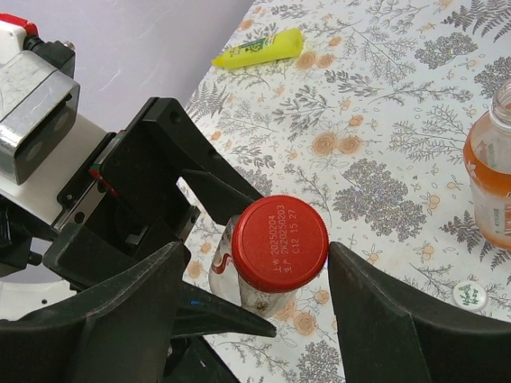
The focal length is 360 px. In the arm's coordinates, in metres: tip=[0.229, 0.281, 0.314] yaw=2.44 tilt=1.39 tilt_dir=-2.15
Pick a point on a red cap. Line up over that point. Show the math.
Red cap: pixel (280, 242)
Going straight down, the gripper lands at: (254, 251)
Error right in the picture: about 0.014 m
Error up in the picture: about 0.000 m
Picture right, in the arm's axes = (cos(yaw), sin(yaw)) = (cos(2.44), sin(2.44)) = (-0.764, 0.645)
Picture up, in the arm's axes = (-sin(yaw), cos(yaw)) = (-0.645, -0.764)
Move = error right * picture right + error up * picture up = 0.014 * (-0.764, 0.645) + 0.000 * (-0.645, -0.764) = (-0.011, 0.009) m
Target = tip + move = (0.229, 0.281) + (-0.011, 0.009) = (0.218, 0.290) m
Distance to move = sqrt((-0.011)^2 + 0.009^2) = 0.014 m
Lined up before the move (within 0.02 m)? 0.014 < 0.02, so yes
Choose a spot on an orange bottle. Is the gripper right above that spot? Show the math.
Orange bottle: pixel (505, 148)
Going straight down, the gripper lands at: (254, 251)
Error right in the picture: about 0.107 m
Error up in the picture: about 0.076 m
Picture right, in the arm's axes = (cos(yaw), sin(yaw)) = (cos(2.44), sin(2.44)) = (-0.764, 0.645)
Picture up, in the arm's axes = (-sin(yaw), cos(yaw)) = (-0.645, -0.764)
Move = error right * picture right + error up * picture up = 0.107 * (-0.764, 0.645) + 0.076 * (-0.645, -0.764) = (-0.131, 0.011) m
Target = tip + move = (0.229, 0.281) + (-0.131, 0.011) = (0.098, 0.292) m
Distance to move = sqrt((-0.131)^2 + 0.011^2) = 0.131 m
Lined up (within 0.02 m)? 0.131 >= 0.02, so no
